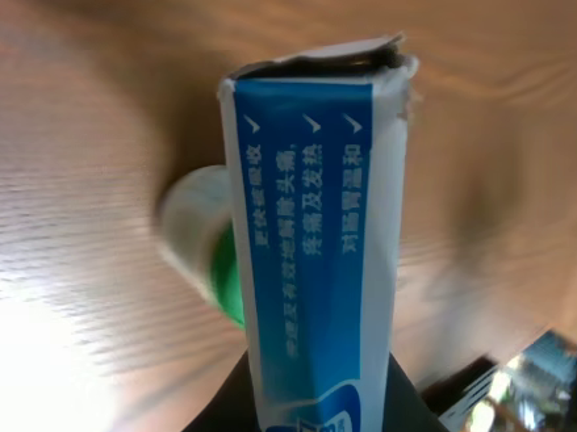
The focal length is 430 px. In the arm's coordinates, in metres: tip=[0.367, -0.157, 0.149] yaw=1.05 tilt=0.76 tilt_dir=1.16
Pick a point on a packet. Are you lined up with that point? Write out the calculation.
Packet: at (313, 104)
Spot straight below the gripper: (95, 181)
Error right in the picture ≈ -0.020 m, after correcting for the viewing angle (in raw pixels, the point is right of the landing spot)
Error up in the picture ≈ 0.060 m
Picture right, in the arm's axes = (cos(yaw), sin(yaw)) = (cos(1.05), sin(1.05)) = (0.498, 0.867)
Picture up, in the arm's axes = (-sin(yaw), cos(yaw)) = (-0.867, 0.498)
Move = error right * picture right + error up * picture up = -0.020 * (0.498, 0.867) + 0.060 * (-0.867, 0.498) = (-0.062, 0.013) m
Target = tip + move = (0.367, -0.157) + (-0.062, 0.013) = (0.305, -0.144) m
Length of the move = sqrt((-0.062)^2 + 0.013^2) = 0.063 m
Lined up (within 0.02 m)? 0.063 >= 0.02, so no
